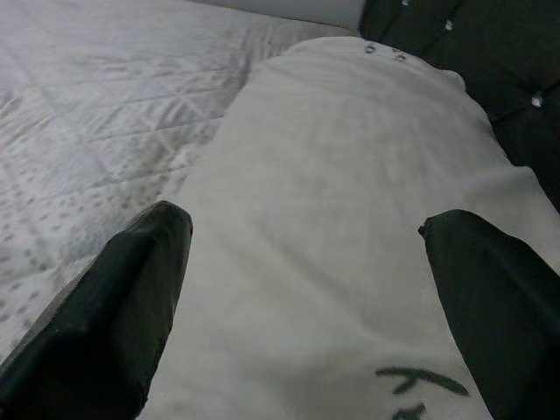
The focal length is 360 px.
The segment joining the spot at (349, 334) and the pillow seen at (332, 220) has a length of 74 millimeters.
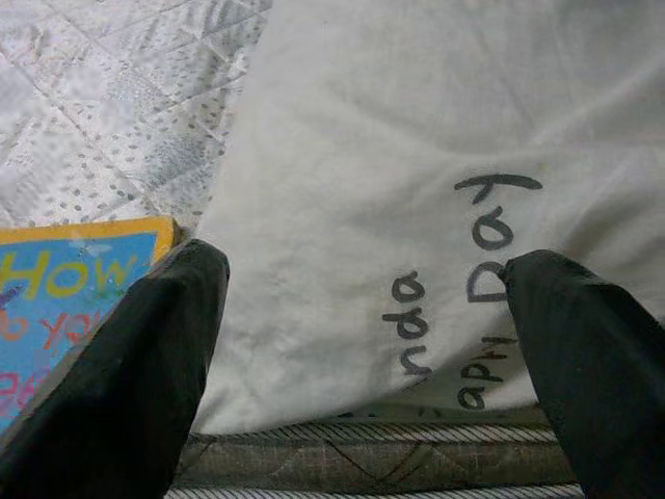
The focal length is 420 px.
The segment joining the pillow seen at (415, 156) and the book seen at (62, 281) has a length of 307 millimeters.
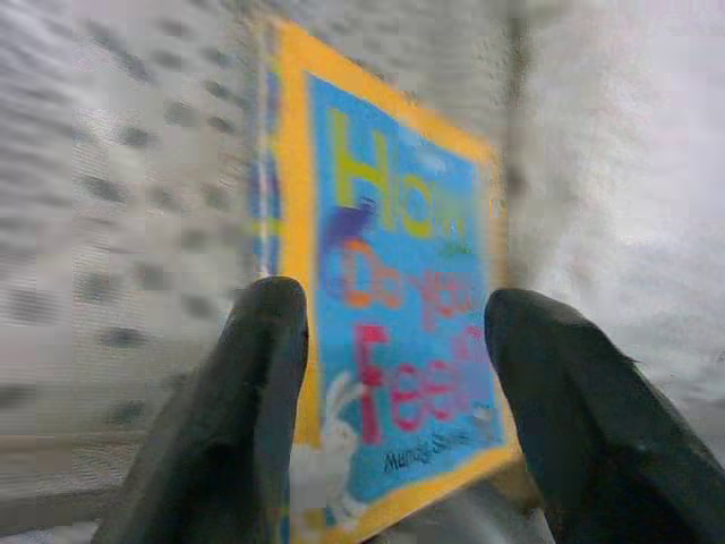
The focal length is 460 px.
The segment joining the spot at (474, 115) and the book seen at (397, 306) has a length of 155 millimeters.
